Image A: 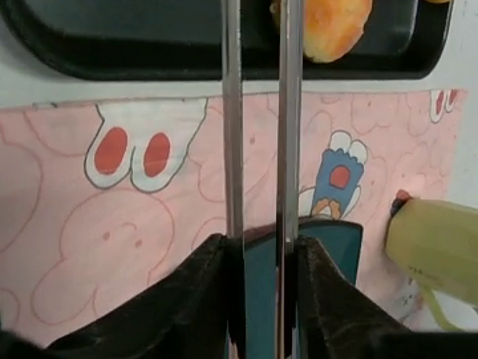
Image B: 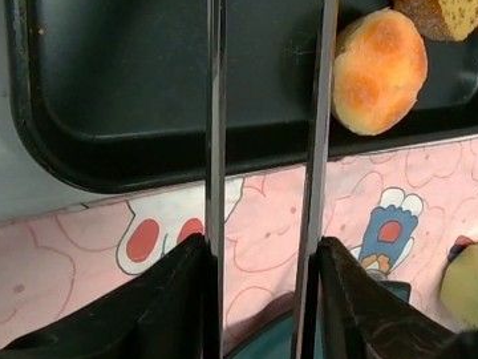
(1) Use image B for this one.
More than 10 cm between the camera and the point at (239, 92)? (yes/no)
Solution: Yes
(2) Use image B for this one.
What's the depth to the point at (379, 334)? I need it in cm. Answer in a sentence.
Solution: The camera sees the point at (379, 334) at a depth of 7.7 cm.
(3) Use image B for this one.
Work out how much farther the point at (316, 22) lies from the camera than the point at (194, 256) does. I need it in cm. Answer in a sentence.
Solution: The front-to-back separation from the point at (194, 256) back to the point at (316, 22) is 14.3 cm.
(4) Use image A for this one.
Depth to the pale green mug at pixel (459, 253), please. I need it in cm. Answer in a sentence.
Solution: The pale green mug at pixel (459, 253) has a depth from the camera of 41.3 cm.
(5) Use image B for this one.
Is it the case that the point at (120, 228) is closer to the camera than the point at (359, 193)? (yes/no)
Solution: Yes
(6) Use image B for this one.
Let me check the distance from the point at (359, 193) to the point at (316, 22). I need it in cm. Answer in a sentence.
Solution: A string stretched from the point at (359, 193) to the point at (316, 22) would measure 11.9 cm.
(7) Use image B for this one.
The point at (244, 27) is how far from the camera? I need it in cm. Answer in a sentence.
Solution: The point at (244, 27) is at a depth of 24.6 cm.
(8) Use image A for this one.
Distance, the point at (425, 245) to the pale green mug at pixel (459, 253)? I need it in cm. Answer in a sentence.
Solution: As the crow flies, the point at (425, 245) to the pale green mug at pixel (459, 253) is 3.1 cm.
